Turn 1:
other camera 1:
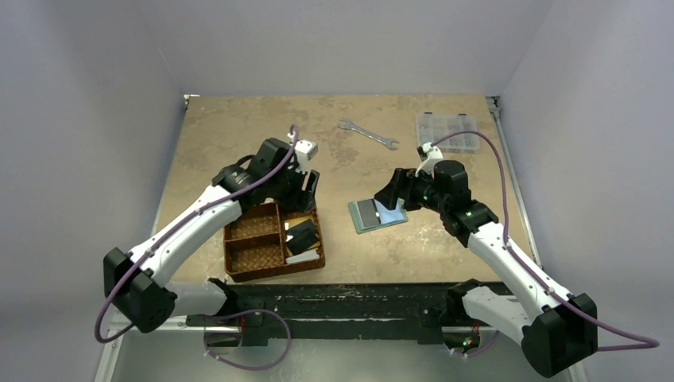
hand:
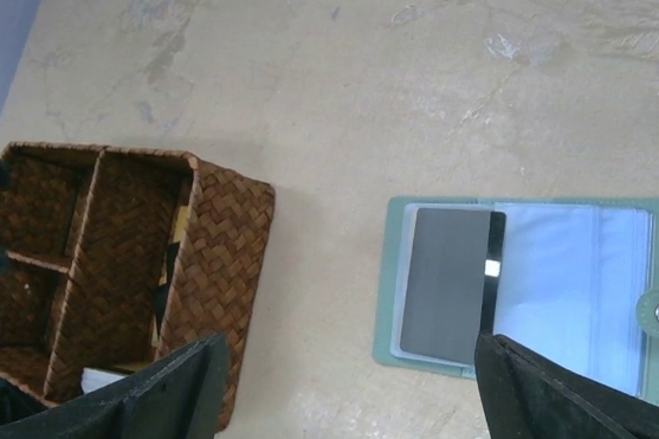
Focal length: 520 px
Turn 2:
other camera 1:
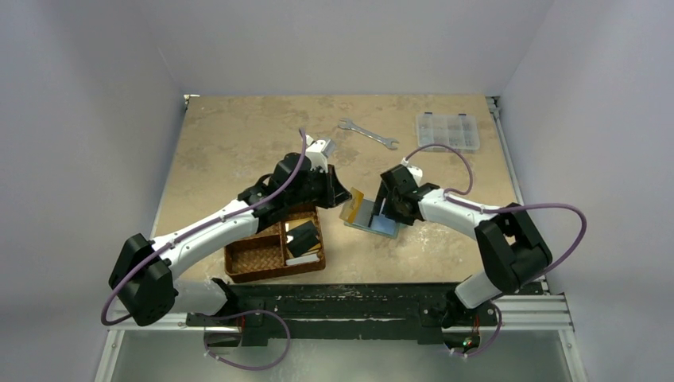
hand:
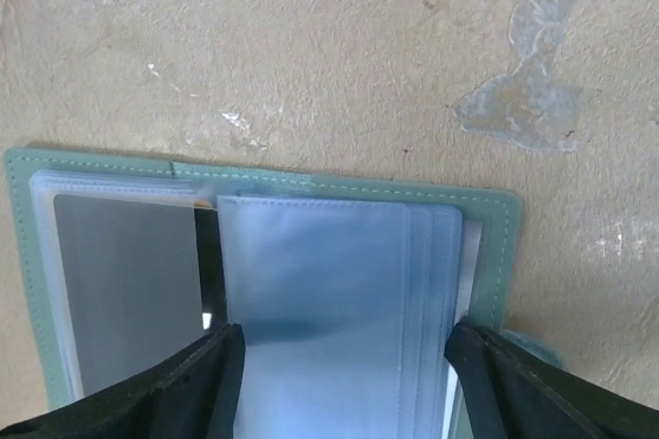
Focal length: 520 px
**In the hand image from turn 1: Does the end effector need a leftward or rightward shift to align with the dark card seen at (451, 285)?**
Right.

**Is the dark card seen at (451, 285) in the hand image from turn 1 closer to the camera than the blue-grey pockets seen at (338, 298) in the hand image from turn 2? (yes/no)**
No.

